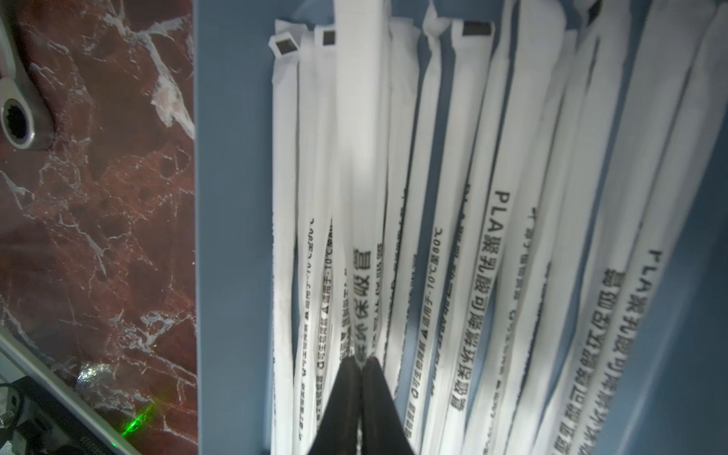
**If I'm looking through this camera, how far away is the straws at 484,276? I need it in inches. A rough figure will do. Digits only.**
4

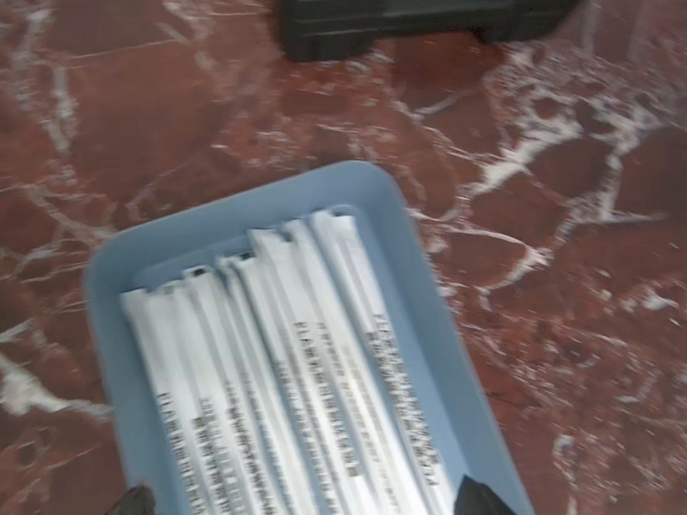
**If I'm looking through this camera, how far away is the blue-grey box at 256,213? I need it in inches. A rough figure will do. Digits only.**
10

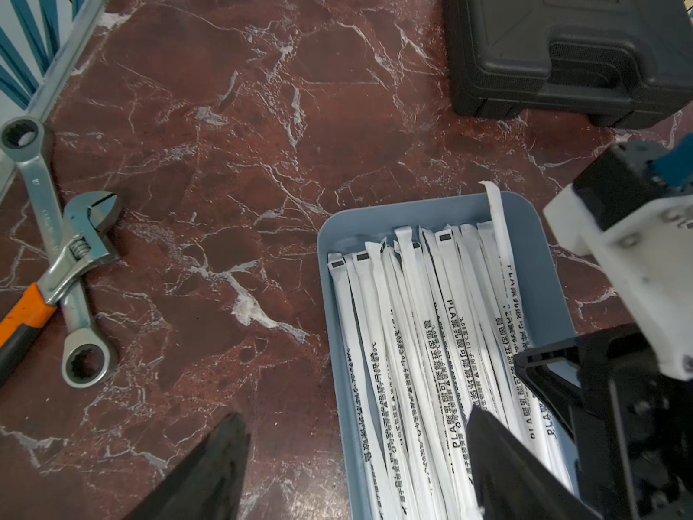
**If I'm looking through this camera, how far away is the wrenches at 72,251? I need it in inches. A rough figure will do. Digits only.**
9

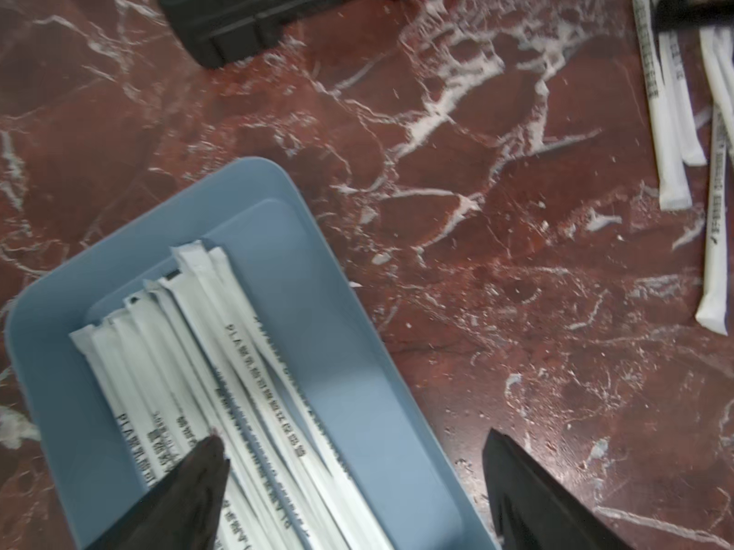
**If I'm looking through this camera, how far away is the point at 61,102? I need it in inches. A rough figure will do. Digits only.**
9

